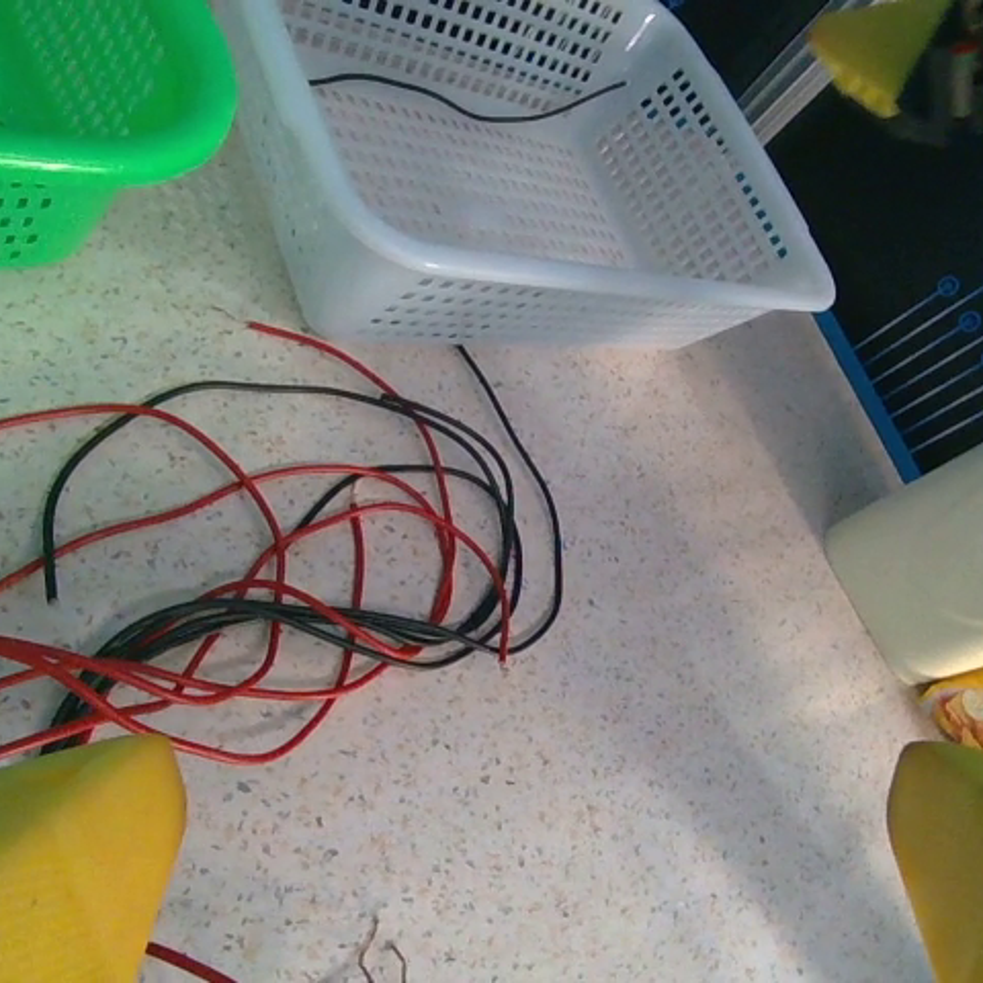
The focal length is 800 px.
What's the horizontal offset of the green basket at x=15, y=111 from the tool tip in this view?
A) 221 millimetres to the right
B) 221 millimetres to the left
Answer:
B)
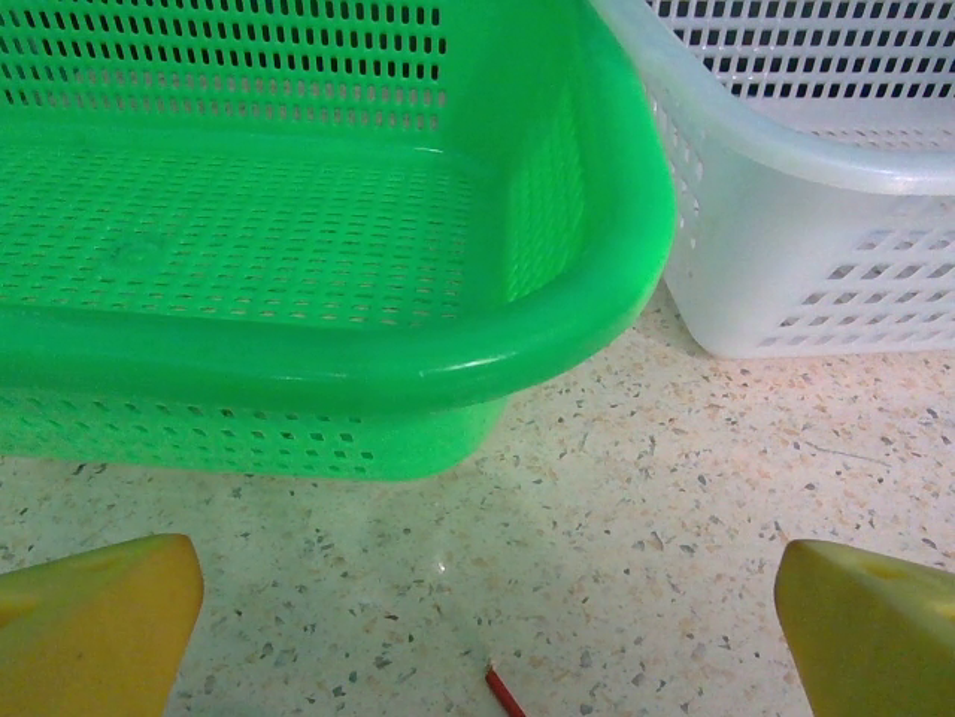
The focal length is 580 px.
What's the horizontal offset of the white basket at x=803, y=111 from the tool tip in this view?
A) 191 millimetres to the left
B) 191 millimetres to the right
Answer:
B)
